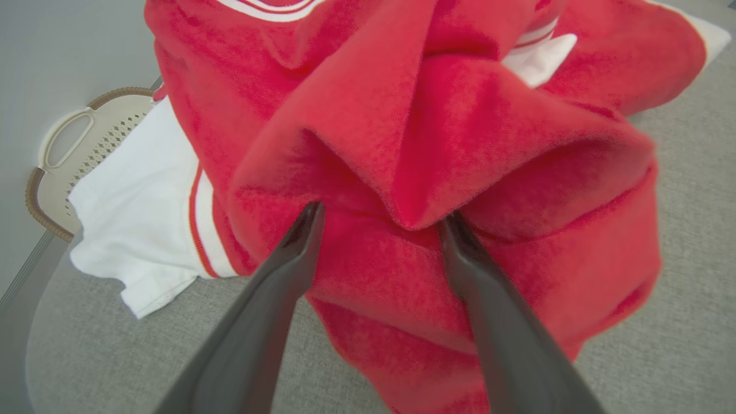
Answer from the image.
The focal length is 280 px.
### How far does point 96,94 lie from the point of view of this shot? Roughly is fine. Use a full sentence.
The estimated depth of point 96,94 from the camera is 46 centimeters.

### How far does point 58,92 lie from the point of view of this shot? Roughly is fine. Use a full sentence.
The estimated depth of point 58,92 from the camera is 41 centimeters.

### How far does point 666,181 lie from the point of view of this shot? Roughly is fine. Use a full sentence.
The estimated depth of point 666,181 from the camera is 14 centimeters.

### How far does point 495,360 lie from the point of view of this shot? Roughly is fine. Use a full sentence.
The estimated depth of point 495,360 from the camera is 6 centimeters.

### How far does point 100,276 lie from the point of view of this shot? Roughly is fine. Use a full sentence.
The estimated depth of point 100,276 from the camera is 13 centimeters.

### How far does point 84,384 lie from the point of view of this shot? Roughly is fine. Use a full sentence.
The estimated depth of point 84,384 from the camera is 13 centimeters.

